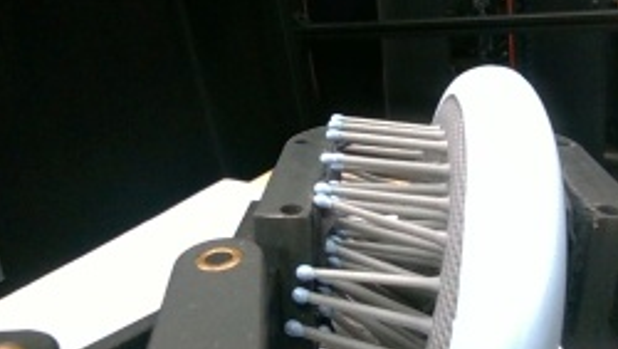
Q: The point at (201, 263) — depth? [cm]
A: 7.3 centimetres
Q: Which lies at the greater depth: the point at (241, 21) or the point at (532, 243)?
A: The point at (241, 21)
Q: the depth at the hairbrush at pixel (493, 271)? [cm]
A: 6.7 centimetres
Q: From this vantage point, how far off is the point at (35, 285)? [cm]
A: 54.9 centimetres
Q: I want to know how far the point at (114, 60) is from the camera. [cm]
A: 132.4 centimetres
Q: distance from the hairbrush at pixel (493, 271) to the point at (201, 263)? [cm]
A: 3.8 centimetres
